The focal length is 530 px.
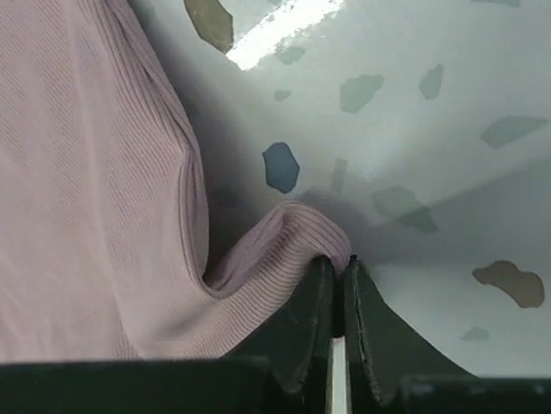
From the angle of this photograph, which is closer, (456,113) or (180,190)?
(456,113)

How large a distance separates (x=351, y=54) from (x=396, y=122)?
2.0 centimetres

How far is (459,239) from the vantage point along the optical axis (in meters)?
0.137

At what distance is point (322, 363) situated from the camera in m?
0.079

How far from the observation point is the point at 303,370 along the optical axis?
73 millimetres

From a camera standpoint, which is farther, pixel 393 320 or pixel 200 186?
pixel 200 186

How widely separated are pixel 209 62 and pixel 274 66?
0.020 meters

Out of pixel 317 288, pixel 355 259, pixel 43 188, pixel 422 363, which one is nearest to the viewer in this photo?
pixel 422 363

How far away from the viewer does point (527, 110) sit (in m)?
0.115

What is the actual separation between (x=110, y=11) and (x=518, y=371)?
0.508ft

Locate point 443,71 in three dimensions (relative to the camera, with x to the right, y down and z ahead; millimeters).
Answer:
(39, -32, 121)

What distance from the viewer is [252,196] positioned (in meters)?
0.165

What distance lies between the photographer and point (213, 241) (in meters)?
0.181

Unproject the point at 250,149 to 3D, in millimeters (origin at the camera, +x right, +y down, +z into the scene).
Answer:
(-7, -17, 157)

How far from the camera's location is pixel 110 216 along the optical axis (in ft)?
0.576

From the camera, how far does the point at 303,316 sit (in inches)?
3.90
